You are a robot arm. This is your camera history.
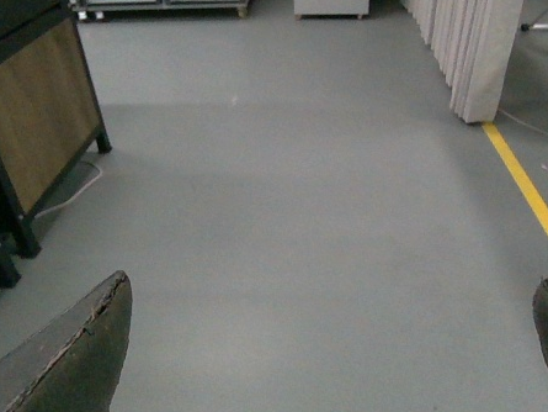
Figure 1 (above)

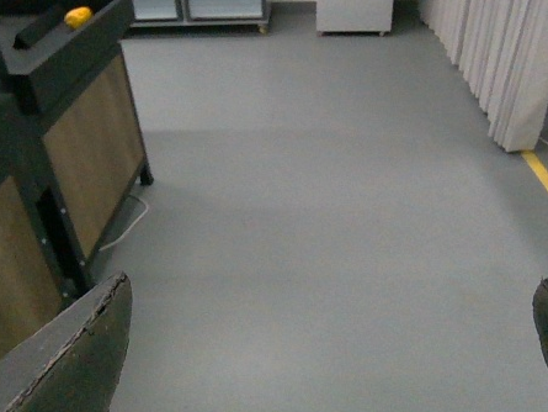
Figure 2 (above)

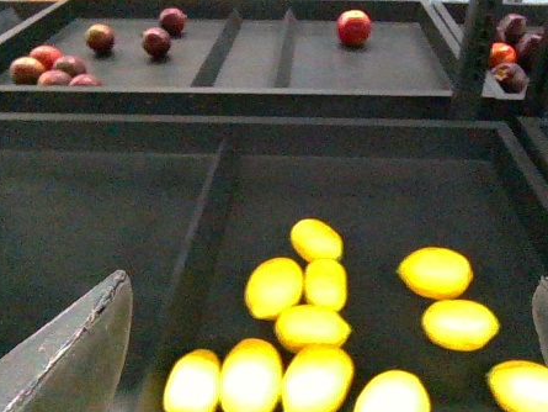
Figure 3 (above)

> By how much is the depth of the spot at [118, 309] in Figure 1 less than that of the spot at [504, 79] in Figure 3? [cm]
107.0 cm.
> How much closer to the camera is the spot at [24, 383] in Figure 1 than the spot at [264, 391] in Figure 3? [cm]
44.4 cm.
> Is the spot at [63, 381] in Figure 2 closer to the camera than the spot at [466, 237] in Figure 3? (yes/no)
Yes.
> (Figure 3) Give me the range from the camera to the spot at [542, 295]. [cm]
About 9.6 cm.
